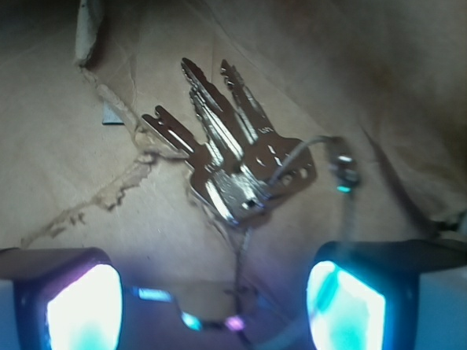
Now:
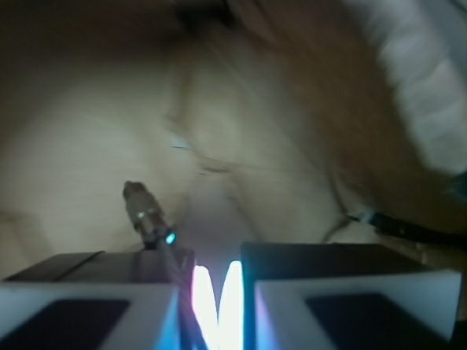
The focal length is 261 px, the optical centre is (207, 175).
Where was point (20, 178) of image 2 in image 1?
out of view
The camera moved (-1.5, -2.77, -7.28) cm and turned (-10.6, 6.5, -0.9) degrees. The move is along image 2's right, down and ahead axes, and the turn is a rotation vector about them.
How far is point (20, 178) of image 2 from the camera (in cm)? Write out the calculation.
In image 1: out of view, so can't triangulate
Depth by eye ≈ 13.5 cm
